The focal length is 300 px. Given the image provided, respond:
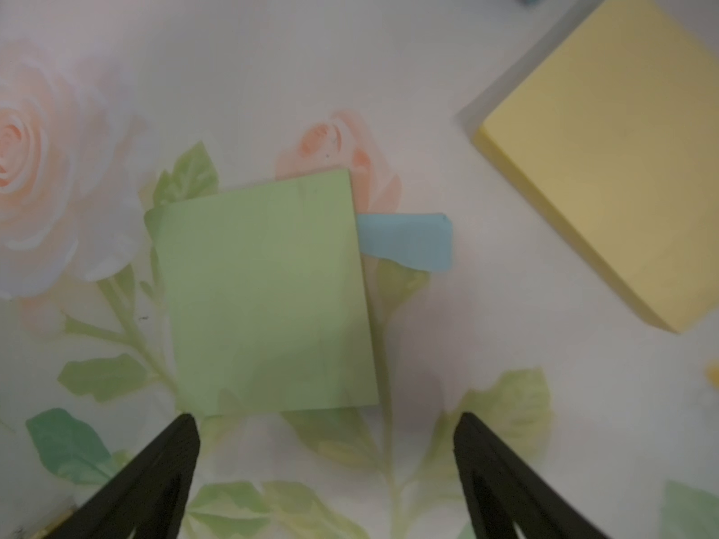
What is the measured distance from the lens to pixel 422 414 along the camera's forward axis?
0.115 m

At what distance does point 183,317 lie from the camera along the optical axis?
12.2 centimetres

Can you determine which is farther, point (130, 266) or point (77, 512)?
point (130, 266)

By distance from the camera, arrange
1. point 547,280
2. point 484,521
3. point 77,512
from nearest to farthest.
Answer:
1. point 77,512
2. point 484,521
3. point 547,280

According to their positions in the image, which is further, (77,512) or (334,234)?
(334,234)

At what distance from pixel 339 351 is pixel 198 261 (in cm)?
6.7

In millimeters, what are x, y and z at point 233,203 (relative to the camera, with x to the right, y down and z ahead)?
(-51, -25, 117)

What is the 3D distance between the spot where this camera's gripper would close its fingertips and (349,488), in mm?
40

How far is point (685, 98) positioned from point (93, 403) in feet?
0.791

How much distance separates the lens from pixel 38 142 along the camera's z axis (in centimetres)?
12.5

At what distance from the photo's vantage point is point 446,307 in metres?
0.112

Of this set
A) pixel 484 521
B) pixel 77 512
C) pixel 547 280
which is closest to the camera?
pixel 77 512

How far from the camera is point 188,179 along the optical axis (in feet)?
0.388

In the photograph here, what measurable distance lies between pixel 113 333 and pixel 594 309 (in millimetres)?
188

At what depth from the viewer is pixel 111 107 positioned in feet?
0.396

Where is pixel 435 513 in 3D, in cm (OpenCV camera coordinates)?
(2.7, 8.4, 11.7)

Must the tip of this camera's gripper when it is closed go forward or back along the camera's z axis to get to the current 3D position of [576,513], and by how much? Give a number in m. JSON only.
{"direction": "back", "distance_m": 0.030}

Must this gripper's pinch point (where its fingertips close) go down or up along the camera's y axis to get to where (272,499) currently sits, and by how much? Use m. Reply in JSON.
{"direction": "down", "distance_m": 0.040}

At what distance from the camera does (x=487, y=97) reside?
0.351 feet

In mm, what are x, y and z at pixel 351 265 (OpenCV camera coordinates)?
(-4, -2, 114)

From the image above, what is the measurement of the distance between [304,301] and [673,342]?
0.397 ft

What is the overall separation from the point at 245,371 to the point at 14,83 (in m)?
0.169

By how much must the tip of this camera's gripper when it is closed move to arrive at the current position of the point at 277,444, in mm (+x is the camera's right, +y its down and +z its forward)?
(-24, 19, 25)

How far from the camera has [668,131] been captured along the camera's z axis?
0.095m

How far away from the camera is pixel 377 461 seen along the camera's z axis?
0.387 feet

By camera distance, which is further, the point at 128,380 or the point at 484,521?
the point at 128,380

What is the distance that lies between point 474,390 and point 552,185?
68 millimetres
